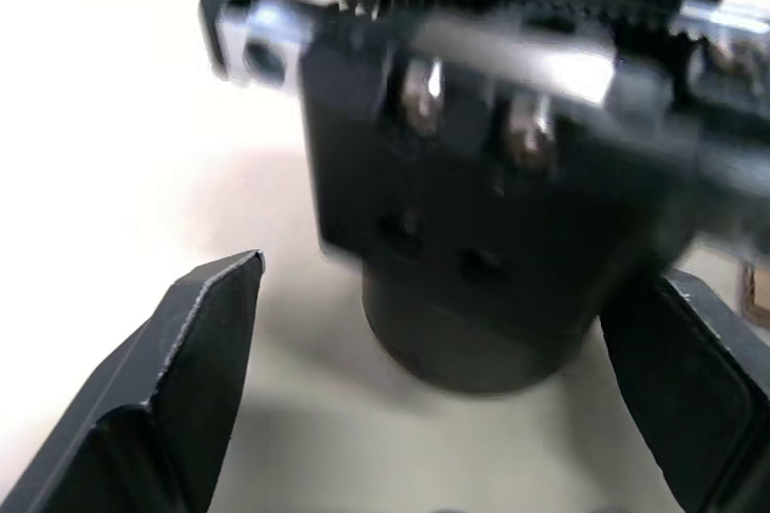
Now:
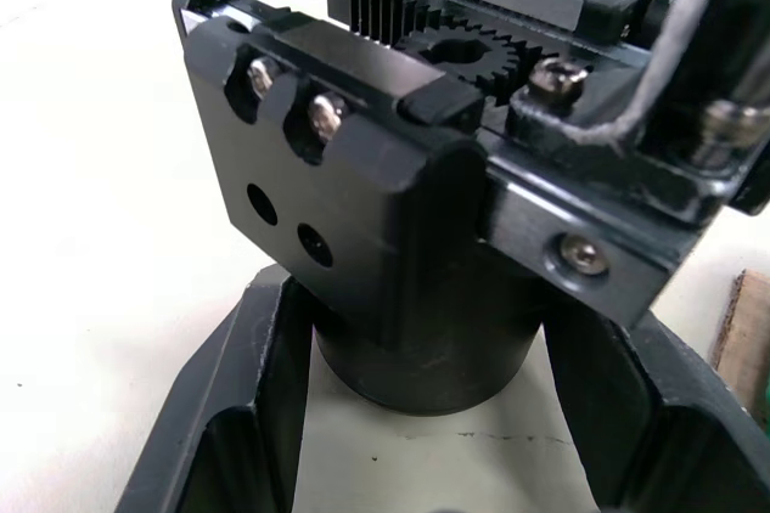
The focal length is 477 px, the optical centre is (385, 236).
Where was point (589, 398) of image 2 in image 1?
on the gripper
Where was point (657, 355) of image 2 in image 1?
on the gripper
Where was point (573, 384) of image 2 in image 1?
on the gripper
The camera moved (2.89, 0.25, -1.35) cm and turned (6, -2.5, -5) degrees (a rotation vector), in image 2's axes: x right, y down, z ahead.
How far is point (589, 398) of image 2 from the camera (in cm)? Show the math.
In image 1: it moves with the camera, so can't triangulate
Depth by eye ≈ 7.3 cm
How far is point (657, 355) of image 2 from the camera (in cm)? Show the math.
In image 1: it moves with the camera, so can't triangulate
Depth by eye ≈ 6.3 cm
